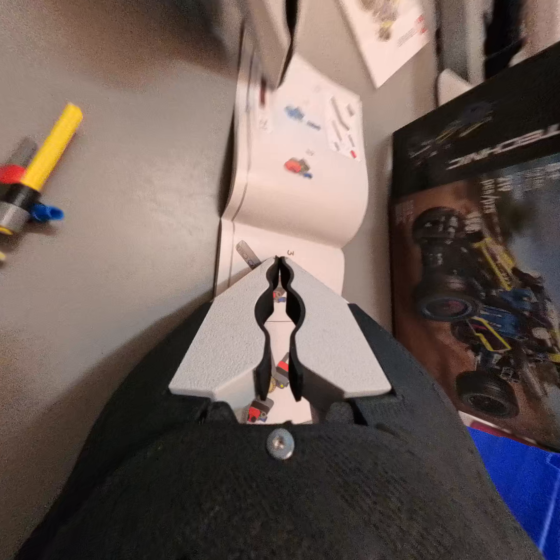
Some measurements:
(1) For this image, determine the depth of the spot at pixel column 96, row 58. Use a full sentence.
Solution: Measured from the camera, the spot at pixel column 96, row 58 is 10.5 cm away.
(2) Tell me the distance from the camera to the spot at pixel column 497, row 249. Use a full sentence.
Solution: From the lens, the spot at pixel column 497, row 249 is about 16.9 cm away.
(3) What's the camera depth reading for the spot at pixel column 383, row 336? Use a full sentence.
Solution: In this image, the depth of the spot at pixel column 383, row 336 is roughly 8.0 cm.
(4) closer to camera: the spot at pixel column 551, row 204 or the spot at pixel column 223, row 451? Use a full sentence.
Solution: Between the spot at pixel column 223, row 451 and the spot at pixel column 551, row 204, the nearer to the camera turns out to be the spot at pixel column 223, row 451.
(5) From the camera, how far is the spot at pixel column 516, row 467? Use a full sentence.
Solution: From the look of it, the spot at pixel column 516, row 467 is 25.0 cm from the camera.
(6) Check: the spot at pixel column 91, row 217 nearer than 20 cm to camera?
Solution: Yep.
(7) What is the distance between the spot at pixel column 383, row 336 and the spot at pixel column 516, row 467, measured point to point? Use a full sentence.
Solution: The spot at pixel column 383, row 336 and the spot at pixel column 516, row 467 sit about 32.9 cm from each other.
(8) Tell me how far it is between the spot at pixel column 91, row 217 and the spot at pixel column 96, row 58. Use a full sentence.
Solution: The Euclidean distance from the spot at pixel column 91, row 217 to the spot at pixel column 96, row 58 measures 7.1 cm.
